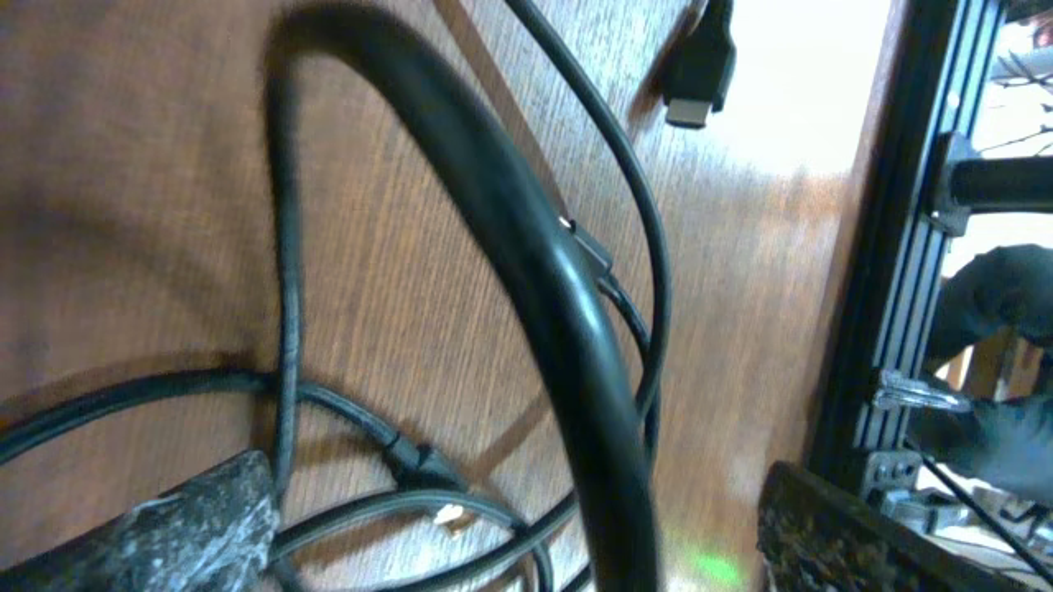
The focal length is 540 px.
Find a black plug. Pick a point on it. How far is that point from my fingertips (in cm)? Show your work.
Where the fingertips would meet: at (522, 486), depth ≈ 9.5 cm
Black plug: at (700, 71), depth ≈ 19.3 cm
Ahead = object depth - fingertip depth = 19.3 - 9.5 = 9.8 cm
Right of the fingertips ≈ 6.4 cm
Down from the fingertips ≈ -11.6 cm
Distance = sqrt(ahead^2 + right^2 + down^2) = sqrt(9.8^2 + 6.4^2 + (-11.6)^2) = 16.5 cm
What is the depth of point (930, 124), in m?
0.306
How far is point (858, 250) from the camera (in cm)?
30.4
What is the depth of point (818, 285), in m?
0.284
